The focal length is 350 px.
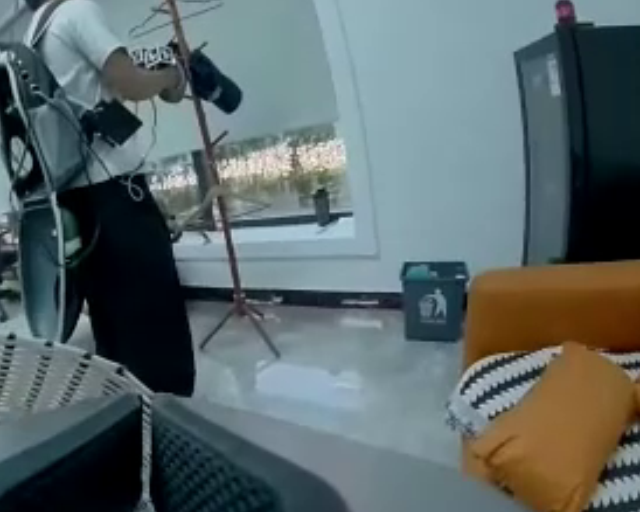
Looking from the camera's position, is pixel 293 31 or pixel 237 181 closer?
pixel 293 31

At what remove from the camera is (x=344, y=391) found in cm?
127.6

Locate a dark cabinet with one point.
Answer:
(603, 143)

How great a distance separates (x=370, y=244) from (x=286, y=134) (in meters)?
0.71

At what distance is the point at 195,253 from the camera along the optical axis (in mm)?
1943

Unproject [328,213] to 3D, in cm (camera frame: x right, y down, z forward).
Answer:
(4.6, -21.8, 194.2)

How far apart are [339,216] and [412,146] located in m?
0.57

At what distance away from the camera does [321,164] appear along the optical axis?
6.157ft

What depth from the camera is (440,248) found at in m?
1.62

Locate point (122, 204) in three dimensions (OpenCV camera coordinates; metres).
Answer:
(-0.503, -0.135, 0.818)

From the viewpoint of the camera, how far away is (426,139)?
1492mm

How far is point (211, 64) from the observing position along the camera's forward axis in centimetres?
121.9

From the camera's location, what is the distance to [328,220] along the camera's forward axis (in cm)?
194.6

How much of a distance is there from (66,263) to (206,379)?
2.663ft

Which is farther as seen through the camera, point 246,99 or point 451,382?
point 246,99

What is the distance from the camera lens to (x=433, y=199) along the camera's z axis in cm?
156.3

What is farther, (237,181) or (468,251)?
(237,181)

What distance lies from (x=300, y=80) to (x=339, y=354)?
1282 mm
